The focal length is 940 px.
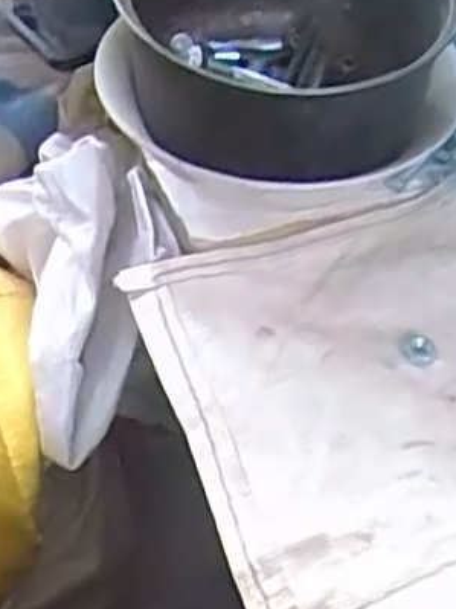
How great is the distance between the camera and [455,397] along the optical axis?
17.00 inches

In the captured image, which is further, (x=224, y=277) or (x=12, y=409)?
(x=12, y=409)

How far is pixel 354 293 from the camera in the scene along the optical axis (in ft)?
1.558

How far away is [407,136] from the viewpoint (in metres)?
0.520

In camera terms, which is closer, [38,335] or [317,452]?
[317,452]

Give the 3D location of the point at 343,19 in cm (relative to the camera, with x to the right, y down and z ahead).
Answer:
(6.5, -16.0, 53.9)

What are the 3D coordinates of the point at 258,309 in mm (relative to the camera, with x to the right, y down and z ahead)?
(15, 2, 462)

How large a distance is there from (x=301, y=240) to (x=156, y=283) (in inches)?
3.32

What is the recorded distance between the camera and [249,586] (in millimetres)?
374

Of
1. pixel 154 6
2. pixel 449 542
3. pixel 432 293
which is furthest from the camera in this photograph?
pixel 154 6

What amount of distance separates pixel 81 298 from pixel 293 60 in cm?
18.5

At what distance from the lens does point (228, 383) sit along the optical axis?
428 mm

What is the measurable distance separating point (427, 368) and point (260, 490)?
104 mm

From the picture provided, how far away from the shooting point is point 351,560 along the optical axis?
0.375 m

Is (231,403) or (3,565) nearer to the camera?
(231,403)

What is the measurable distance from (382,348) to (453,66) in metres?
0.161

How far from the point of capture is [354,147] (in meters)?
0.513

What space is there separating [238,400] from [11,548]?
16.9 centimetres

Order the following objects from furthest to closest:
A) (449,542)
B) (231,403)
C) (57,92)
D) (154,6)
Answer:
(57,92) > (154,6) > (231,403) > (449,542)

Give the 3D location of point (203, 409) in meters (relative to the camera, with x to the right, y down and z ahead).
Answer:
(-0.011, 0.048, 0.426)

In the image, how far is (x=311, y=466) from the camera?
15.85 inches

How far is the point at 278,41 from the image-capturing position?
563mm
